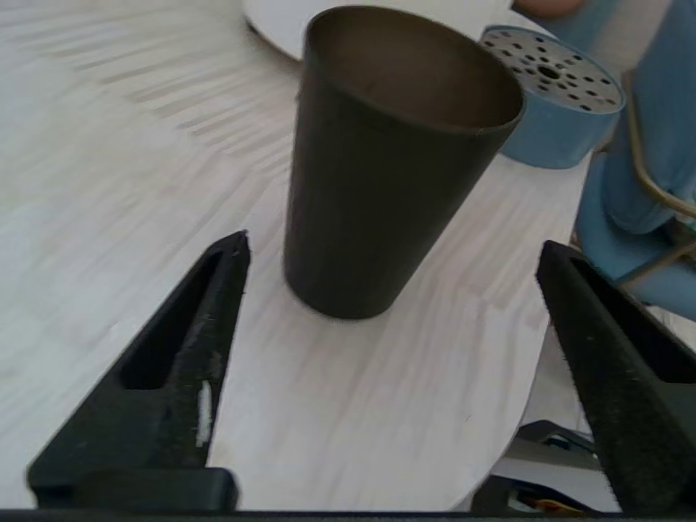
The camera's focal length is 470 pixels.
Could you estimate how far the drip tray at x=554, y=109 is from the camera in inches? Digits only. 12.8
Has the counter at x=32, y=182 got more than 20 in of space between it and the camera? no
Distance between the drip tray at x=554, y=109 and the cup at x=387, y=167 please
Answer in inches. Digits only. 8.9
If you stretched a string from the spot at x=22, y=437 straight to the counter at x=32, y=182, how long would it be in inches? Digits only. 5.5
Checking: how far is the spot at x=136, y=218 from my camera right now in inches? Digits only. 9.7
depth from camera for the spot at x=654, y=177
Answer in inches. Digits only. 30.7
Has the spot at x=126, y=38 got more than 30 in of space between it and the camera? no
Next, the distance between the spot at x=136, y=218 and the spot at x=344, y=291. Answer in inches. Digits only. 4.7
